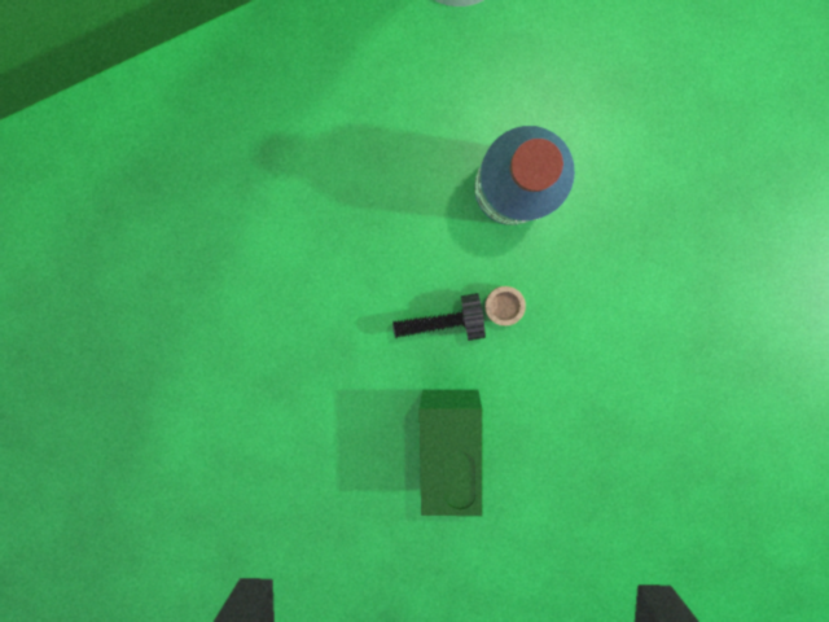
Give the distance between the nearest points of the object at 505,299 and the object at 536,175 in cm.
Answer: 5.1 centimetres
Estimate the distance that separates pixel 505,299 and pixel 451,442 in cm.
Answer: 12.8 centimetres
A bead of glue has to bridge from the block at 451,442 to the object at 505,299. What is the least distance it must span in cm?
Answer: 6.2 centimetres
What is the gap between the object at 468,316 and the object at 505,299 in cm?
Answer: 0.4 centimetres
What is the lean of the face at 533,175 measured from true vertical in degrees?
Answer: 90°
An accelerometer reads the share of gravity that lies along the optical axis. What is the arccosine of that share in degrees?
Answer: 7°
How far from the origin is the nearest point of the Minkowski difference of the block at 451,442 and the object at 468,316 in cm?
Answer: 4.6 centimetres
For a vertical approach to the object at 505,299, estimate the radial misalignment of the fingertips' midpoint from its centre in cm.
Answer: 6.6 centimetres
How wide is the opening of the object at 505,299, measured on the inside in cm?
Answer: 2.4 centimetres
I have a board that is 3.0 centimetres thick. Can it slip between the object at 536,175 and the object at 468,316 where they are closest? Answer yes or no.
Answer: yes
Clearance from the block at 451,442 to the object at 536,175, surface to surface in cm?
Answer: 14.4 centimetres
